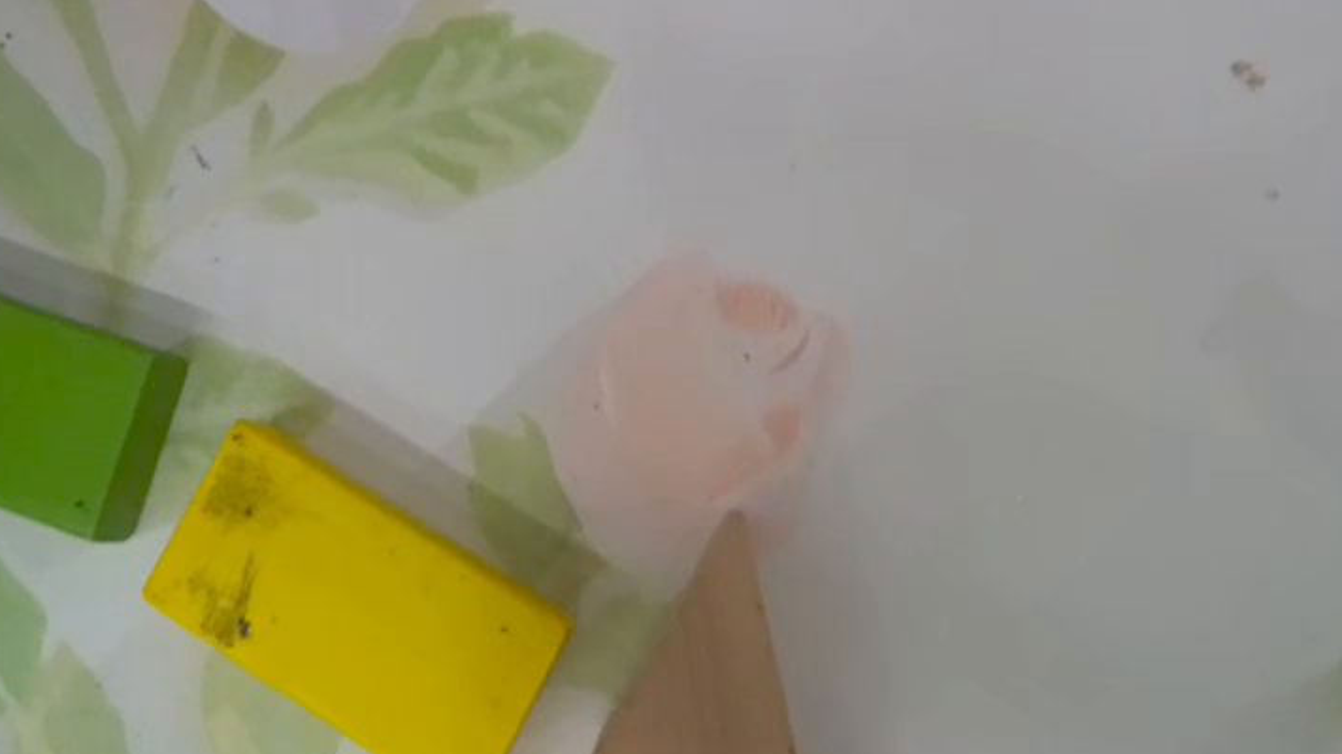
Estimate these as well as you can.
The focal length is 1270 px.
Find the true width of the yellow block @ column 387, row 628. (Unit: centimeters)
3.1 cm

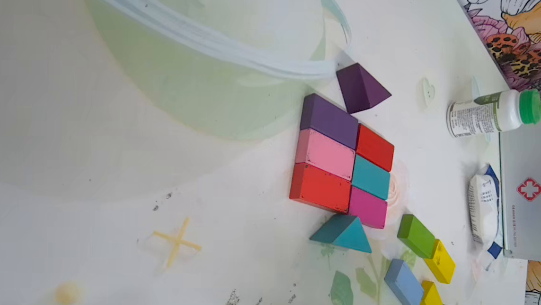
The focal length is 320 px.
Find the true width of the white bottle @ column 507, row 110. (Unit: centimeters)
4.8 cm

